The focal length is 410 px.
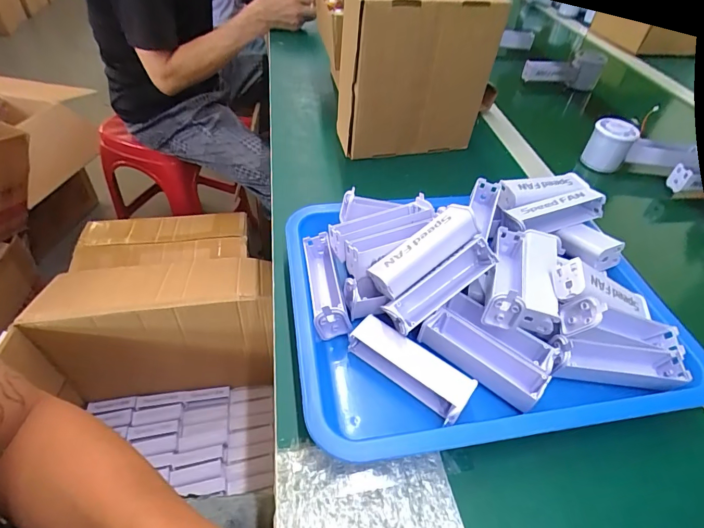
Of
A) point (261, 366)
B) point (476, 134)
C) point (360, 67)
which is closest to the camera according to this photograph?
point (360, 67)

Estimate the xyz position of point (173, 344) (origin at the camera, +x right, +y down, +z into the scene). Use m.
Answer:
(-0.369, 0.167, 0.846)

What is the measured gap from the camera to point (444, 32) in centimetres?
49.7

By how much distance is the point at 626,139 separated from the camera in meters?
0.590

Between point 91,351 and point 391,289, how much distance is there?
2.399 feet

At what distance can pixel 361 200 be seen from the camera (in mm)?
423

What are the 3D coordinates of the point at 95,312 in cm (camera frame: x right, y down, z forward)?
(-46.2, 8.8, 73.8)

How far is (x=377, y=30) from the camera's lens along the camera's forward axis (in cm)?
41.5

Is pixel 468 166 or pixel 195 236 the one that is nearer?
pixel 468 166

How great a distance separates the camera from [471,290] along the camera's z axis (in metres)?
0.378

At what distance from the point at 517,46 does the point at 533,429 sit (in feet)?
3.538

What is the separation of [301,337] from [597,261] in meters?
0.295

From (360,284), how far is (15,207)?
111.6 cm

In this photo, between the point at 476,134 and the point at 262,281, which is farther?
the point at 262,281

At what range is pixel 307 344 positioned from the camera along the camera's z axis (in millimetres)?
316

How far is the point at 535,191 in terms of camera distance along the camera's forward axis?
0.448 metres

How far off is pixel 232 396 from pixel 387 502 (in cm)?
80.5

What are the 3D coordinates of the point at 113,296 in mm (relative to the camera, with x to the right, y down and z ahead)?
(-459, 63, 787)

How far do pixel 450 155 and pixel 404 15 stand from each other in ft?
0.744

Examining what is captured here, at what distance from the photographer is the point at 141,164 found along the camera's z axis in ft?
3.817

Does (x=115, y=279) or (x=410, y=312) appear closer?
(x=410, y=312)

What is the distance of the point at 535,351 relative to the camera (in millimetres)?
335

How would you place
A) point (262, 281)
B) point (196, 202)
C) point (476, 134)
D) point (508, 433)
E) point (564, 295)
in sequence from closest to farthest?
point (508, 433) < point (564, 295) < point (476, 134) < point (262, 281) < point (196, 202)
